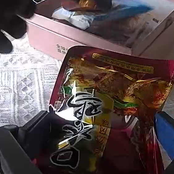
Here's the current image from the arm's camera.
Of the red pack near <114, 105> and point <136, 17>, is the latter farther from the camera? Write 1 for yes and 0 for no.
1

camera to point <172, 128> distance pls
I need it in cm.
10.3 centimetres

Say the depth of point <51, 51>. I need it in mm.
343 millimetres

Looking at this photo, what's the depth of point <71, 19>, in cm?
31.3 centimetres

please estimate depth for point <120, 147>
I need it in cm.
12.0 centimetres

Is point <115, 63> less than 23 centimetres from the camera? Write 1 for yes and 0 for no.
1

